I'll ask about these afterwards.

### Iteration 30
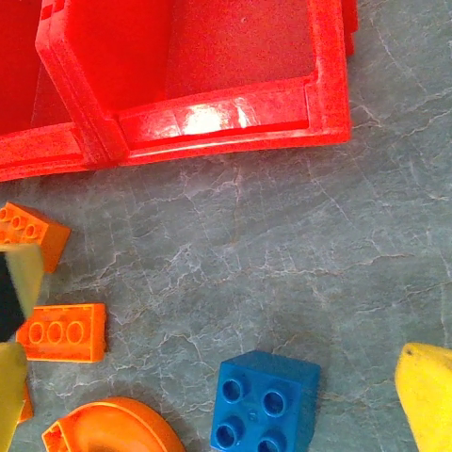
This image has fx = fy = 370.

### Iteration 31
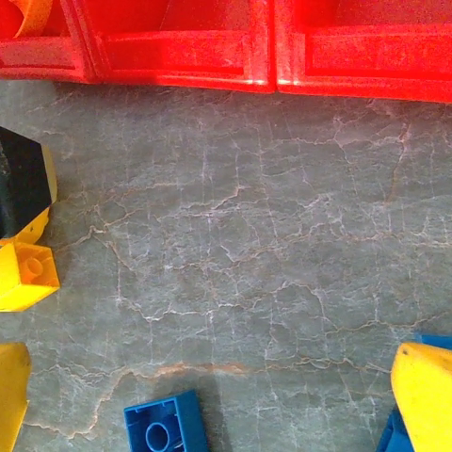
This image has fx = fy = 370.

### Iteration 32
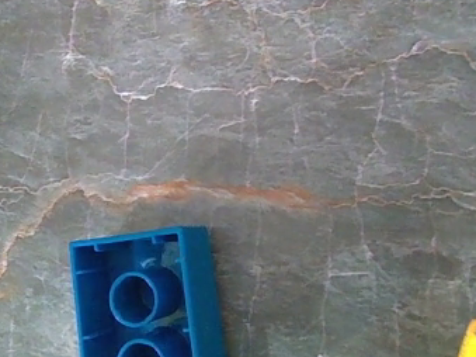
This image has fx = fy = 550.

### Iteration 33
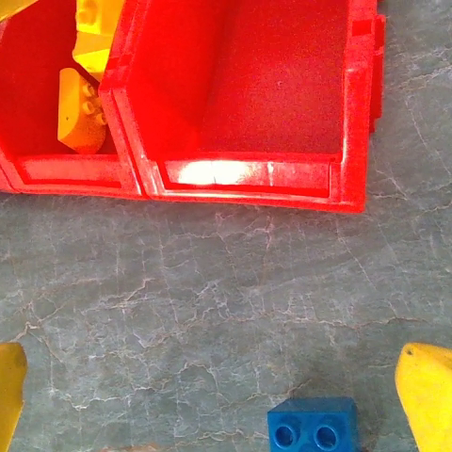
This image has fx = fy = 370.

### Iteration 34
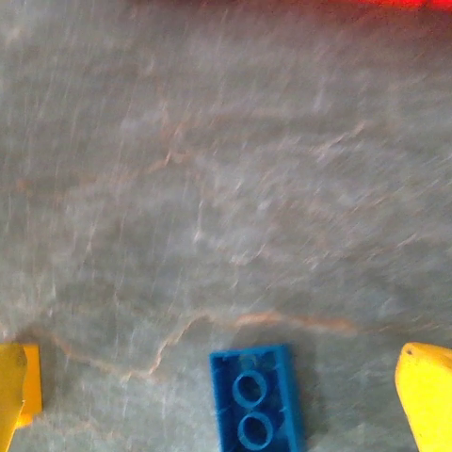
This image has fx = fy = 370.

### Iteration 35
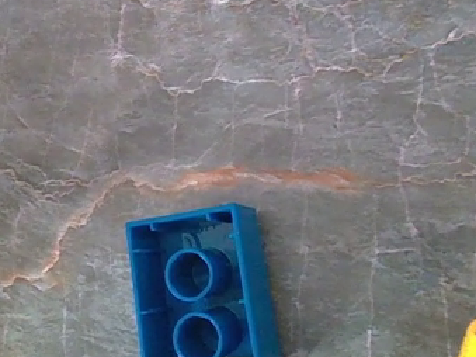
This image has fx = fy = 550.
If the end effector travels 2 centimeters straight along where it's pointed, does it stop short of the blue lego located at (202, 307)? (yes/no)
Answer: yes
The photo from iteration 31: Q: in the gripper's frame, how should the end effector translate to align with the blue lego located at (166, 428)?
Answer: I'd say 2 centimeters left and 9 centimeters down.
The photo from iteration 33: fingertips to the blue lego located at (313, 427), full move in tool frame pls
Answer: Move 4 centimeters right, 6 centimeters down and 2 centimeters forward.
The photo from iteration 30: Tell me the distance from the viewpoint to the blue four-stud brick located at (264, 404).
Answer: Approximately 13 centimeters.
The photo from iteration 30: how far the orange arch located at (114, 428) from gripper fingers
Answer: That's about 13 centimeters.
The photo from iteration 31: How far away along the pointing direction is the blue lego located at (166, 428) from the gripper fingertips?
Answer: Around 4 centimeters to go.
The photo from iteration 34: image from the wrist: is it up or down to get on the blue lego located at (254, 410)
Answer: Down, as the camera sees it.
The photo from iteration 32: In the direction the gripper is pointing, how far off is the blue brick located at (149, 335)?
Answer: 3 centimeters from the fingertips.
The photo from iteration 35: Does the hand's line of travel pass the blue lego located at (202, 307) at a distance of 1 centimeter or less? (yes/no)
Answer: no
